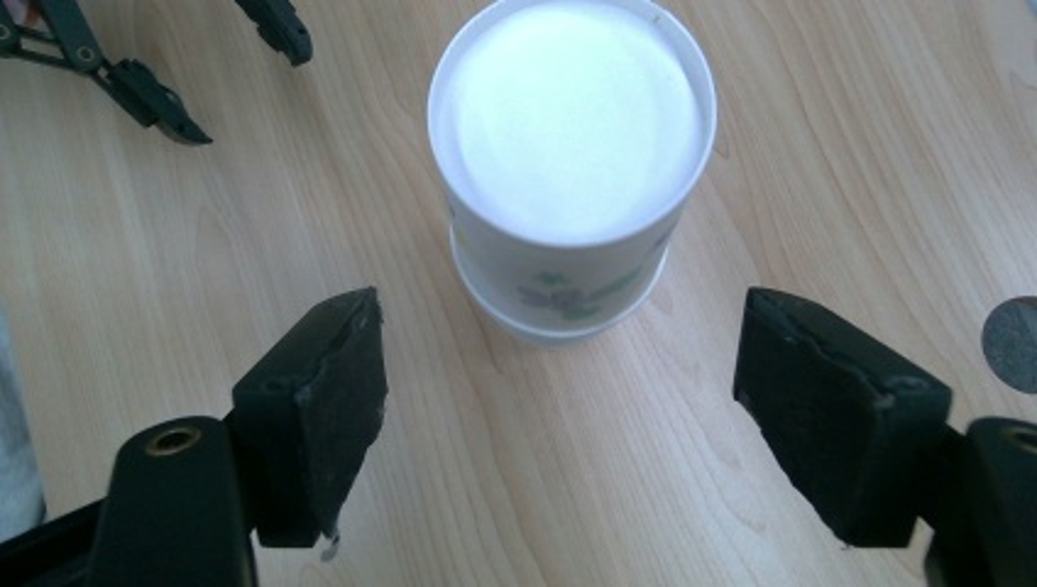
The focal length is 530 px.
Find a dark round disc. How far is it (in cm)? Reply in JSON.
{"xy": [1011, 341], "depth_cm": 26.7}
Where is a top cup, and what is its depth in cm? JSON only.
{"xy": [568, 157], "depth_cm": 11.3}
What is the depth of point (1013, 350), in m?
0.267
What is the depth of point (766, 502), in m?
0.265
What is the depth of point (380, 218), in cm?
29.5
